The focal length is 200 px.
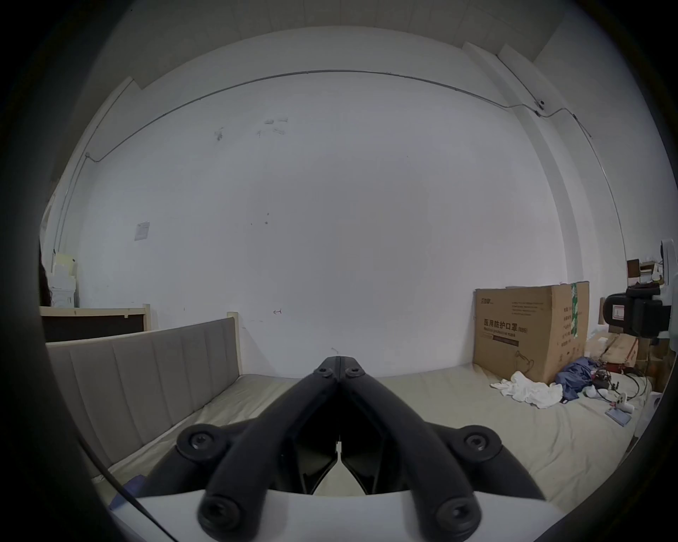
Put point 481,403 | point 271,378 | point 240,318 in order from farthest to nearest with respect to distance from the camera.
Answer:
point 240,318 → point 271,378 → point 481,403

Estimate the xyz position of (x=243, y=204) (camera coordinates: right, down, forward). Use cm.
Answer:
(-63.8, -44.5, 119.2)

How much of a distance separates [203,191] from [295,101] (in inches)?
42.78

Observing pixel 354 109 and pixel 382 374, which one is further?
pixel 354 109

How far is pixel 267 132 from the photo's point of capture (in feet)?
4.13

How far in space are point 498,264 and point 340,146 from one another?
1392 millimetres

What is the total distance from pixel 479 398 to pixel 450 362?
46.4 centimetres

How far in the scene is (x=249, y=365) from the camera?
3.552 ft

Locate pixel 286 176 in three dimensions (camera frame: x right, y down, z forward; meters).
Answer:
(-0.348, -0.632, 1.209)

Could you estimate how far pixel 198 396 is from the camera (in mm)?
599

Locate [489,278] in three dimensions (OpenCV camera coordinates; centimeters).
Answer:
(102.5, 4.5, 112.2)

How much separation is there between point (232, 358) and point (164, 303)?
77.6 centimetres

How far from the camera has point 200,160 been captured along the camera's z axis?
1249 millimetres

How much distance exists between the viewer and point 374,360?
108.0 cm

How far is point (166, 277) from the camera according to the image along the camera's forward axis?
114.2cm

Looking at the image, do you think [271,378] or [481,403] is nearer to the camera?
[481,403]

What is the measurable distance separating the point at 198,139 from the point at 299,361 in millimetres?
2048

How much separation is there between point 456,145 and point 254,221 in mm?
1637

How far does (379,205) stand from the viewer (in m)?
1.18

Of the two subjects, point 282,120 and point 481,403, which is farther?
point 282,120

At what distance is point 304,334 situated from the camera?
1.10 metres

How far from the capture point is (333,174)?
3.954ft

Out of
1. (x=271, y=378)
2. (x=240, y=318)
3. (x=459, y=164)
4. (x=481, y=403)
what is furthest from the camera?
(x=459, y=164)
